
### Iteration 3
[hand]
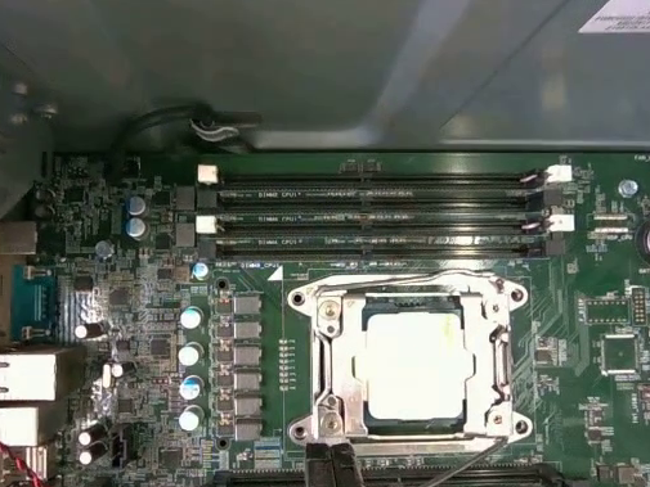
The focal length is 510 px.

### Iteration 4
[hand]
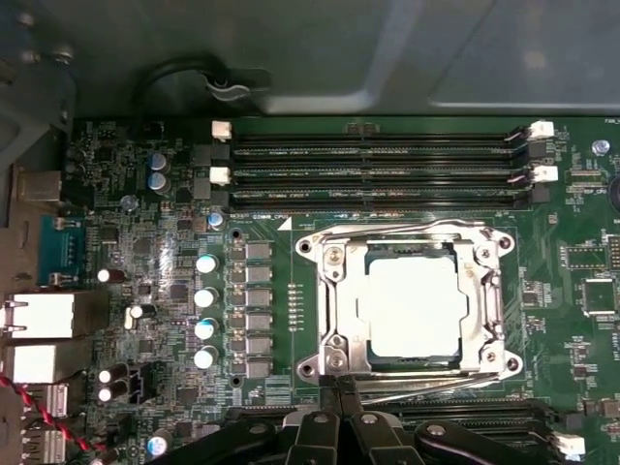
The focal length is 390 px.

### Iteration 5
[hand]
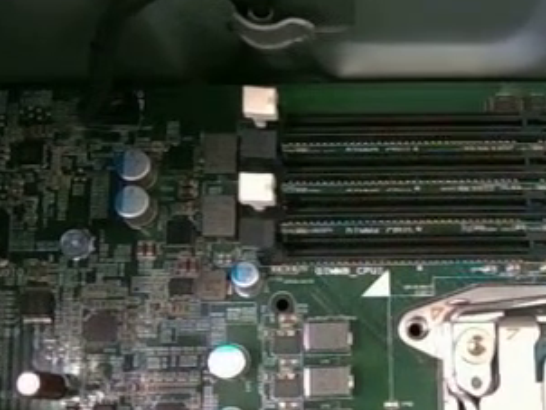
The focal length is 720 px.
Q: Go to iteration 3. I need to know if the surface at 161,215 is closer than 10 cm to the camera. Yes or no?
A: no
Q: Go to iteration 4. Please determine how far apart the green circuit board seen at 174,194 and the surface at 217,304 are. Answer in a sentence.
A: Taking depth into account, the green circuit board seen at 174,194 and the surface at 217,304 are 5 cm apart.
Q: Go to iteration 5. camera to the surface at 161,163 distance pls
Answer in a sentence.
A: The surface at 161,163 lies at roughly 18 cm from the camera.
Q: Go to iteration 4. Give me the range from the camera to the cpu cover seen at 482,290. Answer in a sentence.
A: Relative to the camera, the cpu cover seen at 482,290 sits at a depth of 17 cm.
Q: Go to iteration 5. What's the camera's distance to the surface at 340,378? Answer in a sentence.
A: In camera coordinates, the surface at 340,378 has a depth of 16 cm.
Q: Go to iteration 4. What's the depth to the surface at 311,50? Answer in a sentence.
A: The surface at 311,50 appears at a camera distance of 14 cm.
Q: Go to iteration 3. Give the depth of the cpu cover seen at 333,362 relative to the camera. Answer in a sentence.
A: The cpu cover seen at 333,362 lies at roughly 21 cm from the camera.
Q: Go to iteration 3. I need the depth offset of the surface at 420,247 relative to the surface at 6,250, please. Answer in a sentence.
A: Depth-wise, the surface at 420,247 exceeds the surface at 6,250 by 4 cm.
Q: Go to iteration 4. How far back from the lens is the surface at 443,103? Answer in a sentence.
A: The surface at 443,103 appears at a camera distance of 18 cm.
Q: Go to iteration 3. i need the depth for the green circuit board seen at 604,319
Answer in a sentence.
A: Relative to the camera, the green circuit board seen at 604,319 sits at a depth of 23 cm.
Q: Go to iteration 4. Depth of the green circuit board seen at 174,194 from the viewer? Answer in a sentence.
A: The estimated depth of the green circuit board seen at 174,194 from the camera is 18 cm.
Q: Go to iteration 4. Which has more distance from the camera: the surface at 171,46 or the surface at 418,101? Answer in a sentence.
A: From the camera's viewpoint, the farther of the surface at 418,101 and the surface at 171,46 is the surface at 418,101.
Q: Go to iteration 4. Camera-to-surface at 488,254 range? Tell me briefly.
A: The depth of the surface at 488,254 is 17 cm.
